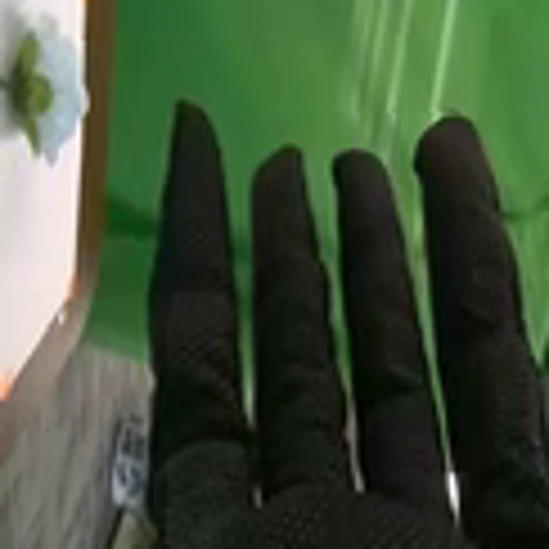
Point (348,78) or the pale flower at (56,92): which one is nearer the camera?

pale flower at (56,92)

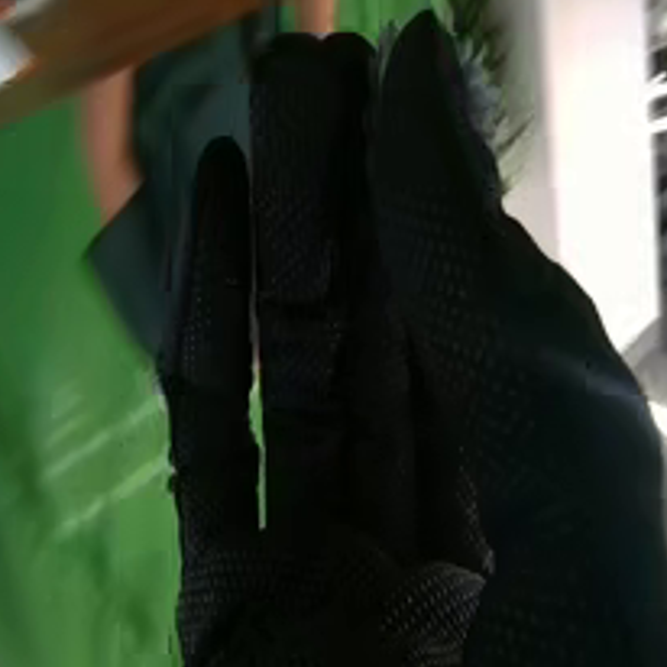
Point (33,250) or point (642,296): which one is nearer the camera?

point (33,250)

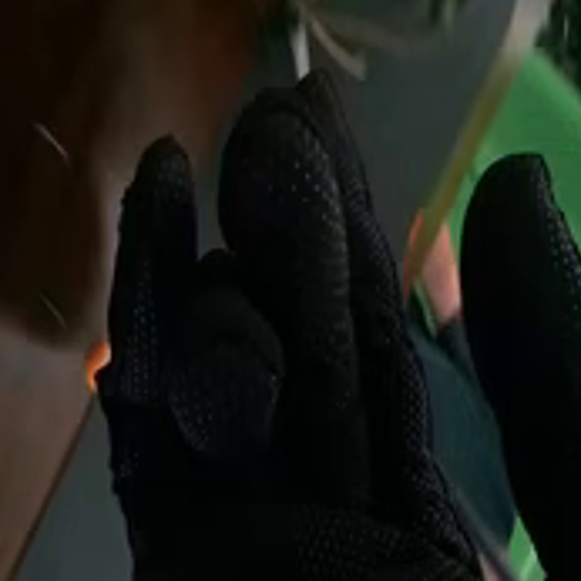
Point (129,129) or point (478,58): which one is nearer the camera?

point (129,129)

